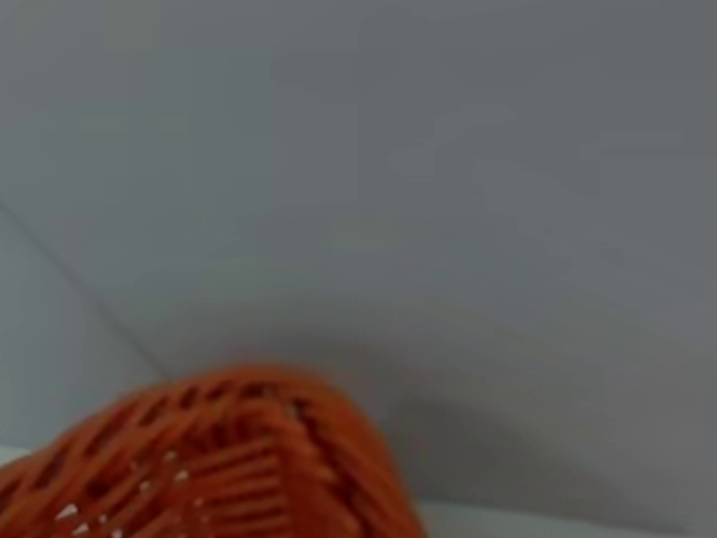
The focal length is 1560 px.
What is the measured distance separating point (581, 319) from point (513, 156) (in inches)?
1.97

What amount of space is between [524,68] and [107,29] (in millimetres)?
72

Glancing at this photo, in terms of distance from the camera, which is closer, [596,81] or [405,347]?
[596,81]

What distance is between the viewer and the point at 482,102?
24.4 cm

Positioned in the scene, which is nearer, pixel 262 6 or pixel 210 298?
pixel 262 6

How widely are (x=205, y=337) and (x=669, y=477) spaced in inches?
4.20

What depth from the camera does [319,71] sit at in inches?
9.87

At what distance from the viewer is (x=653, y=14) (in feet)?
0.711

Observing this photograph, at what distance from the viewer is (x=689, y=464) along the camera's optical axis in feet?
1.087

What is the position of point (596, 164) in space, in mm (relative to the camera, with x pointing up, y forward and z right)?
(16, 249, 37)

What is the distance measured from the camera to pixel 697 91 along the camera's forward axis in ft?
0.747

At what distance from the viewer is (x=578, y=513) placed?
377 millimetres

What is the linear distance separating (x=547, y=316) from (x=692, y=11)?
93 millimetres

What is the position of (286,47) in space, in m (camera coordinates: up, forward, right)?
(0.035, 0.249, -0.011)

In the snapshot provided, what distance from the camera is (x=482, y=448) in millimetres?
359

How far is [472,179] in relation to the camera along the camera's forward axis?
0.866ft

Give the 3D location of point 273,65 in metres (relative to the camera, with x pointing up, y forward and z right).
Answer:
(0.033, 0.254, -0.014)

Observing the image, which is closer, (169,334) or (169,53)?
(169,53)

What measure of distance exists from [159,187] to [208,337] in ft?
0.205

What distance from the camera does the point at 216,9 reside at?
0.246 meters

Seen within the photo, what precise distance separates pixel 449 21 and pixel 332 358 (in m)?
0.126
